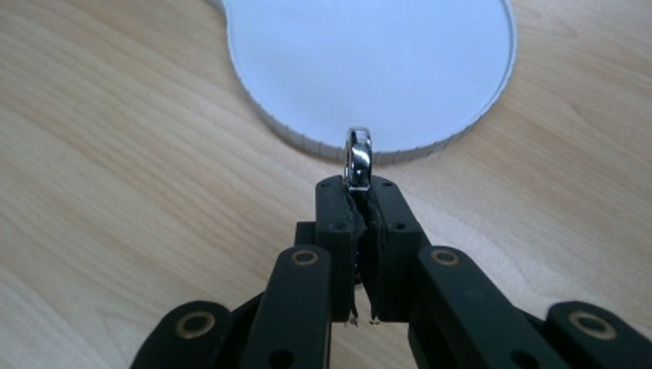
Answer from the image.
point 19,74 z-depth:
0.201 m
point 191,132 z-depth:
0.190 m
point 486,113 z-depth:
0.185 m
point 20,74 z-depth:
0.201 m
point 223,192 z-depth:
0.179 m
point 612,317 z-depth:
0.056 m
